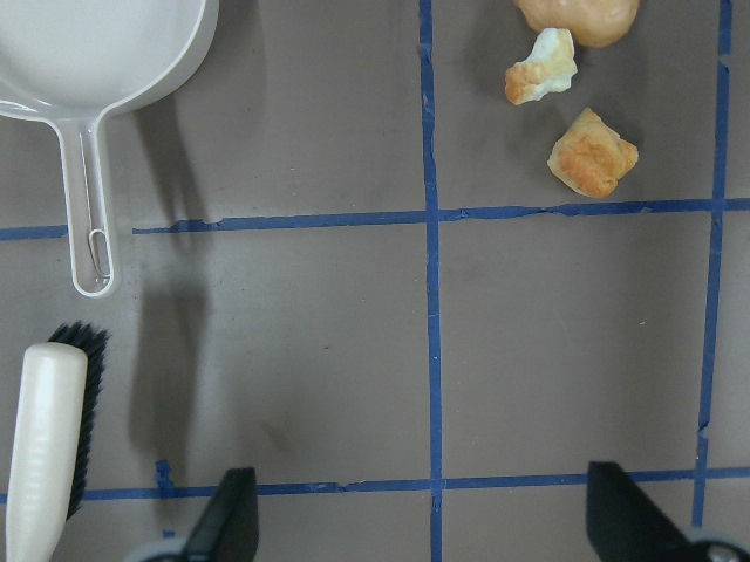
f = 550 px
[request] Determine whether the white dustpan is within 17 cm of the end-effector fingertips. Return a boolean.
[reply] false
